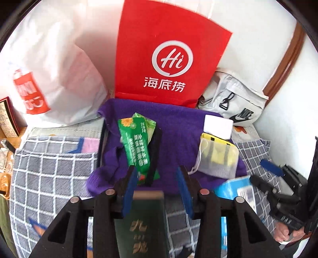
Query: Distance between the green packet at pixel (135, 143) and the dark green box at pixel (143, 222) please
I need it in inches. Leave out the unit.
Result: 5.4
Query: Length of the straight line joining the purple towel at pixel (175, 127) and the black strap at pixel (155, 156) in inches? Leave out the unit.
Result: 4.1
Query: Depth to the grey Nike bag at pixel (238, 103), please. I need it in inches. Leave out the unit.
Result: 12.5
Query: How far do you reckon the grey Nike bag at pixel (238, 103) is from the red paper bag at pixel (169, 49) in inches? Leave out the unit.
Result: 11.0
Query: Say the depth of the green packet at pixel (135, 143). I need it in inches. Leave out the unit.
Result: 8.7
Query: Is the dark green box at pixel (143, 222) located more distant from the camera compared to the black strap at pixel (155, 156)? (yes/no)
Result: no
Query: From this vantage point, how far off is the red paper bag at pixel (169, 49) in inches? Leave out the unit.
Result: 7.4
